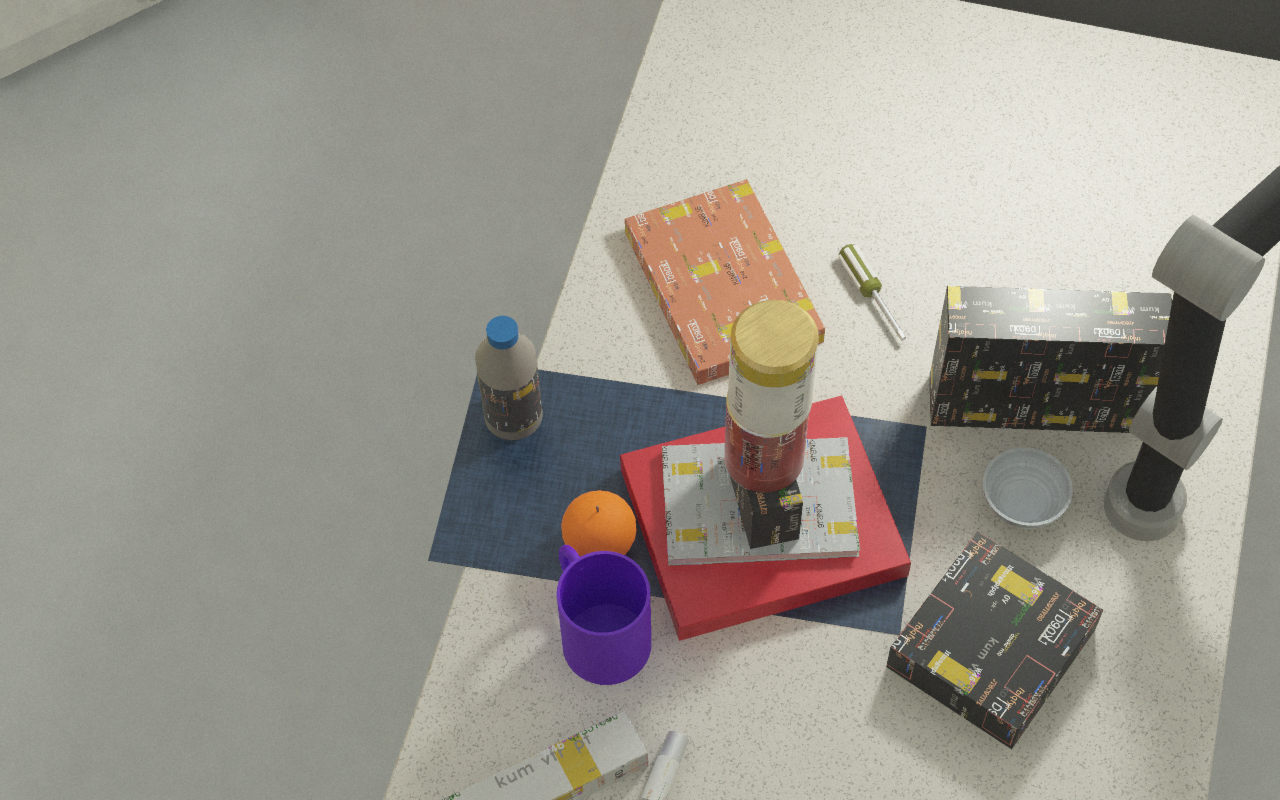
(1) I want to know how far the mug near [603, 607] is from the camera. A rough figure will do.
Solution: About 6 ft.
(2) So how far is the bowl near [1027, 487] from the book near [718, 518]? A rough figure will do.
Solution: About 1 ft.
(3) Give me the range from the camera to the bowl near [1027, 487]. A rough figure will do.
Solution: About 7 ft.
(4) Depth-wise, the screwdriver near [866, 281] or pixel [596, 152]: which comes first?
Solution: The screwdriver near [866, 281].
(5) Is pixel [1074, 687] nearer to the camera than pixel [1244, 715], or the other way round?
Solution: Pixel [1074, 687].
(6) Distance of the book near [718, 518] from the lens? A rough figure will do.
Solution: About 7 ft.
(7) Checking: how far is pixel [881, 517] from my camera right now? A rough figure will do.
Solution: About 7 ft.
